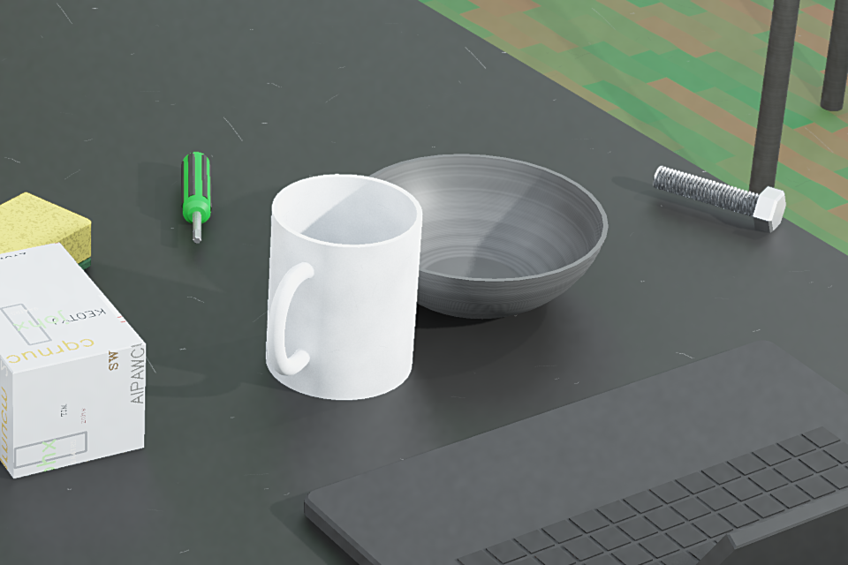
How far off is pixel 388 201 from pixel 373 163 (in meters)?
0.241

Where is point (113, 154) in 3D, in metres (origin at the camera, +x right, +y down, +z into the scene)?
(-0.209, -0.086, 2.011)

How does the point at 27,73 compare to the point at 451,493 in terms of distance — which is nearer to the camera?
the point at 451,493

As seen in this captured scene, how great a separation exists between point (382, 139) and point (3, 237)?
32.4 cm

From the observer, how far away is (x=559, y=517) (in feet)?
5.419

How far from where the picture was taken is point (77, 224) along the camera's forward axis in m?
1.857

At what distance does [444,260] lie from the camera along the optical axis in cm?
190.6

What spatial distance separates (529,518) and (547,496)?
0.082 ft

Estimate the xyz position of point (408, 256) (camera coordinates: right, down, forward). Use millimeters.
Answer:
(-9, -15, 1738)

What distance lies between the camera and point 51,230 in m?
1.848

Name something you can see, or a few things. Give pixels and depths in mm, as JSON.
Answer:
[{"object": "box", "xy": [64, 366], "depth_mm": 1651}, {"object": "screwdriver", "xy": [196, 192], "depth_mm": 1935}]

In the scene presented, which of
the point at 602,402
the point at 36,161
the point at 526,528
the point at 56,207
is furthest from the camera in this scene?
the point at 36,161

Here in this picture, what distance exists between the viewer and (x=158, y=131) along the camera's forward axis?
2.044 metres

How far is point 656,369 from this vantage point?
1.816 meters

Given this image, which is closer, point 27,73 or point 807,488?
point 807,488

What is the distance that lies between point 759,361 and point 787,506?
155mm

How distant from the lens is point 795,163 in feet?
11.617

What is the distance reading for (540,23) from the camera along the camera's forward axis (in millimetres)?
3833
